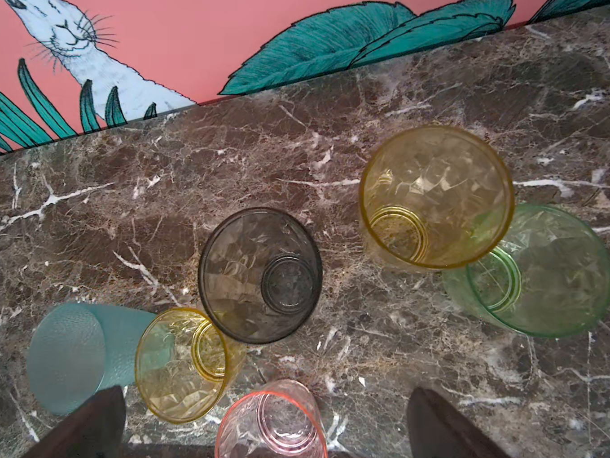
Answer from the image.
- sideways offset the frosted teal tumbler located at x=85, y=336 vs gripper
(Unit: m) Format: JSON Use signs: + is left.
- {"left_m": 0.15}
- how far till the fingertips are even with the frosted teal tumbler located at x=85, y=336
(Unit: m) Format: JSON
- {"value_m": 0.12}
